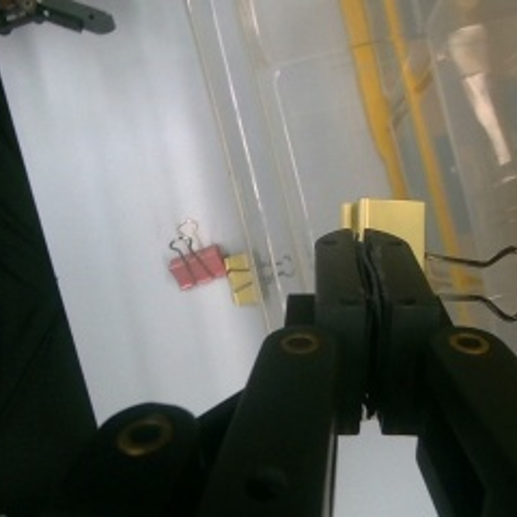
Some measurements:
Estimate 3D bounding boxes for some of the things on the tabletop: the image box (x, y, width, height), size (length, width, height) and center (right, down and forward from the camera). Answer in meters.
pink binder clip: [170, 220, 56, 71], [0.054, 0.043, 0.020], [-0.051, -0.005, 0.400] m

